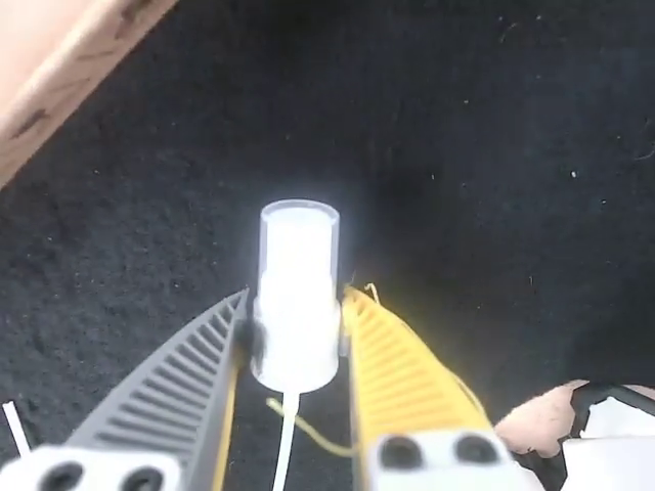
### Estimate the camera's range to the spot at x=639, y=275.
173 mm

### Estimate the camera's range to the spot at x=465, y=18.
142 mm

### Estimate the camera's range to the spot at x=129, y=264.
170 mm

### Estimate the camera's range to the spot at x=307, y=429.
197 mm

